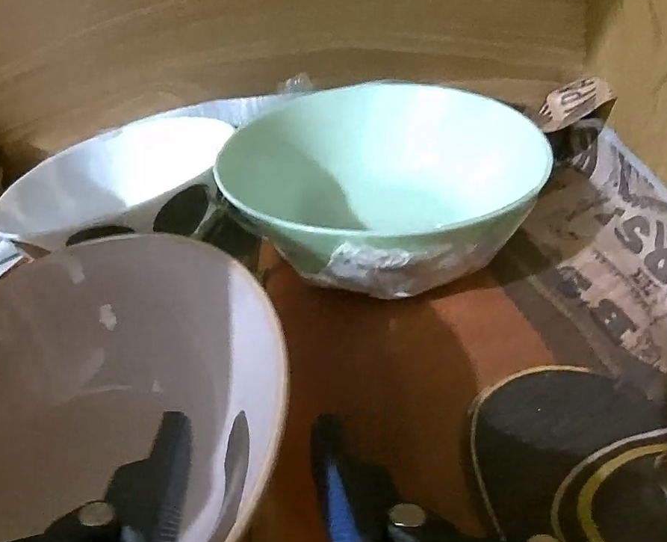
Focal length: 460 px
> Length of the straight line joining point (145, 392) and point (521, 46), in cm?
~27.6 cm
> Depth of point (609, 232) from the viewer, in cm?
~20.6 cm
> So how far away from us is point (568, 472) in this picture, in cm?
~12.3 cm
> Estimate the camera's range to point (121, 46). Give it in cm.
~24.9 cm
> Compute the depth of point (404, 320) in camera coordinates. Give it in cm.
~18.1 cm
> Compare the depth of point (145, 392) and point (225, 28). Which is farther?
point (225, 28)
